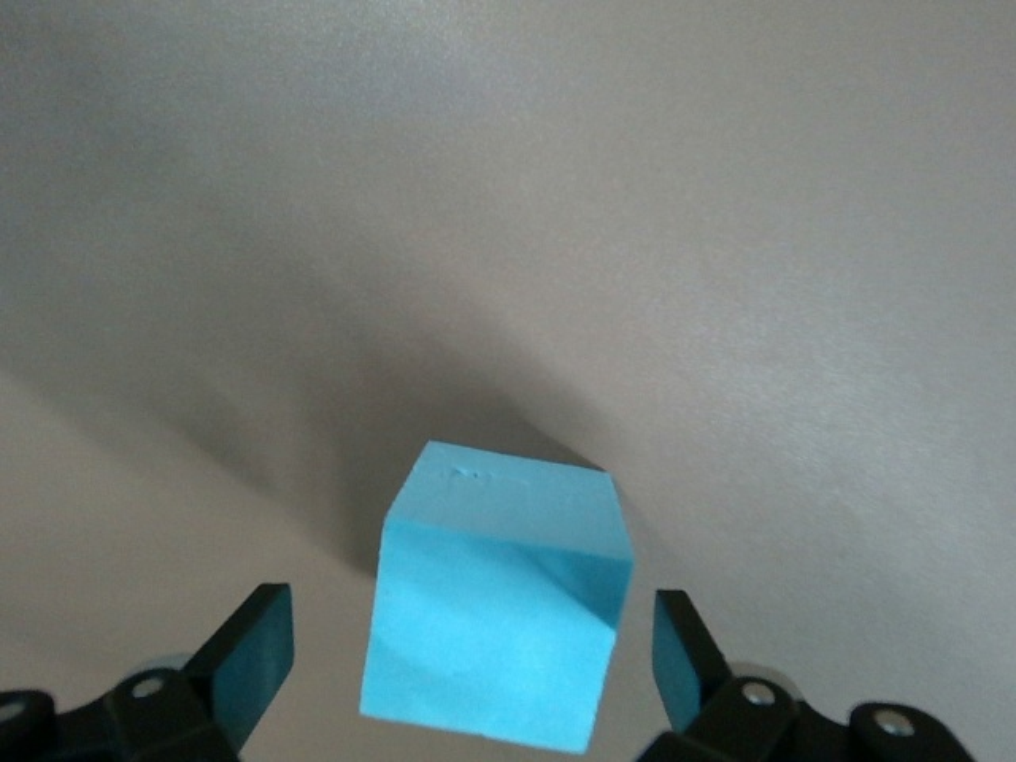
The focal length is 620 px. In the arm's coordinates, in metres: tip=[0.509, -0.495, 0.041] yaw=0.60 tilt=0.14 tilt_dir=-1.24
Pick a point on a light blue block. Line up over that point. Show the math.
Light blue block: pixel (494, 619)
Going straight down, the gripper lands at: (474, 620)
Error right in the image ≈ 0.007 m
Error up in the image ≈ 0.009 m
Image right, in the arm's axes = (cos(yaw), sin(yaw)) = (cos(0.60), sin(0.60)) = (0.825, 0.565)
Image up, in the arm's axes = (-sin(yaw), cos(yaw)) = (-0.565, 0.825)
Move = error right * image right + error up * image up = 0.007 * (0.825, 0.565) + 0.009 * (-0.565, 0.825) = (0.001, 0.011) m
Target = tip + move = (0.509, -0.495) + (0.001, 0.011) = (0.510, -0.484) m
Length of the move = sqrt(0.001^2 + 0.011^2) = 0.011 m
Already lined up (within 0.02 m)? 0.011 < 0.02, so yes
